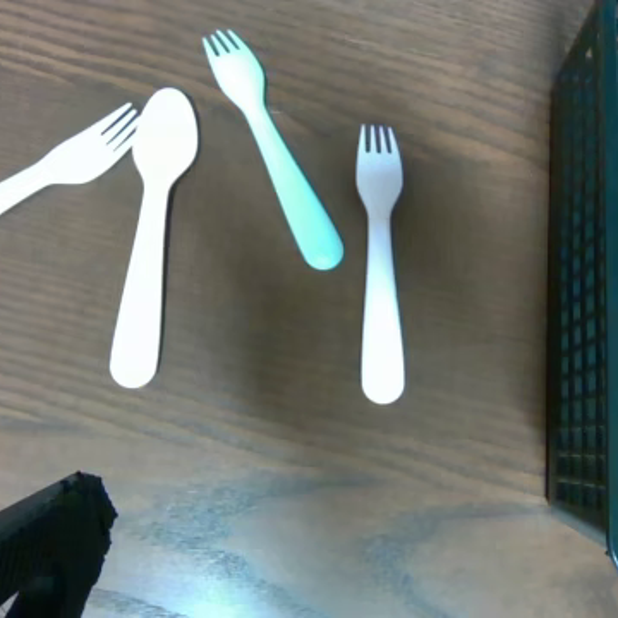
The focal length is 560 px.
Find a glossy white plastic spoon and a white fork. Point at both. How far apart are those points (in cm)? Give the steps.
Glossy white plastic spoon: at (165, 139), depth ≈ 30.4 cm
White fork: at (380, 174), depth ≈ 31.5 cm
Difference in the image plane ≈ 11.9 cm
Depth difference = 31.5 - 30.4 = 1.1 cm
Distance = √(difference in the image plane² + depth difference²) = √(11.9² + 1.1²) = 12.0 cm
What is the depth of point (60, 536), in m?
0.08
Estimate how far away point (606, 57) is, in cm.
25.6
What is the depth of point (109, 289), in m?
0.28
